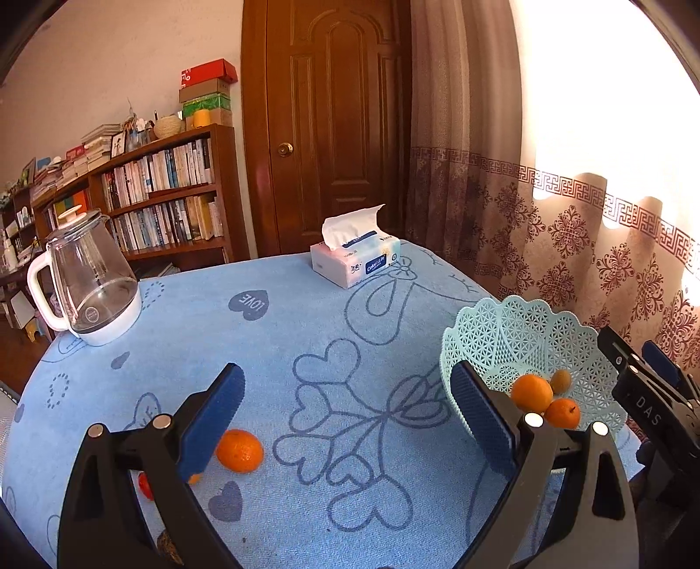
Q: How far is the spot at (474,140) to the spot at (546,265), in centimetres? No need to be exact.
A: 50
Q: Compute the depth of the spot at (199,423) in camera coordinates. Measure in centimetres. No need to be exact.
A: 7
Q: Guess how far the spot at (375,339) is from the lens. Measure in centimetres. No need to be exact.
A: 31
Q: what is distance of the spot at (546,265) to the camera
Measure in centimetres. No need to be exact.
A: 59
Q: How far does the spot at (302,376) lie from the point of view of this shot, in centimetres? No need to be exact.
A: 26
